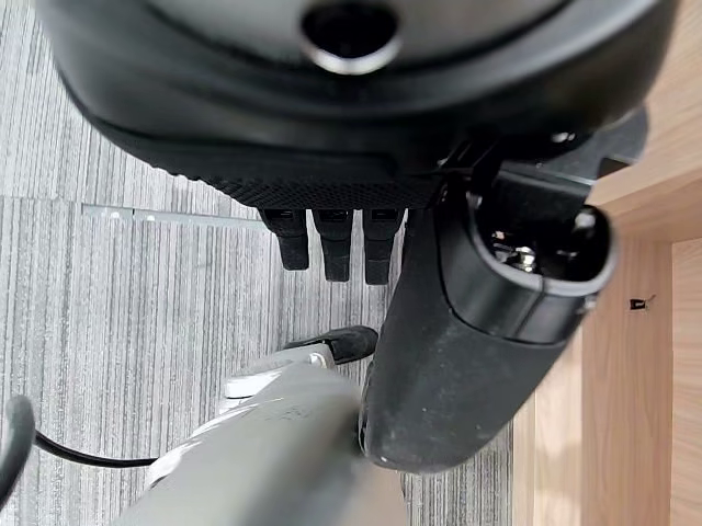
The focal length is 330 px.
camera-nearest of the surface at (x=368, y=421) and the surface at (x=258, y=273)	surface at (x=368, y=421)
the surface at (x=451, y=449)–the surface at (x=368, y=421) distance (centimetres)	2.5
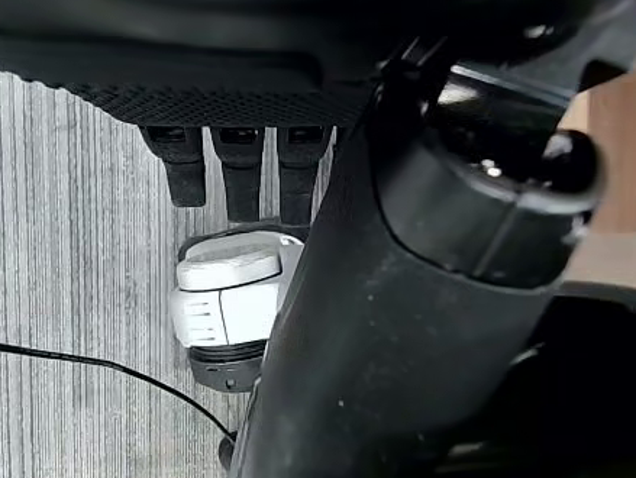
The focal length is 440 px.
camera-nearest of the surface at (x=357, y=189) and the surface at (x=44, y=300)	surface at (x=357, y=189)
the surface at (x=5, y=416)–the surface at (x=44, y=300) distance (centimetres)	15.9
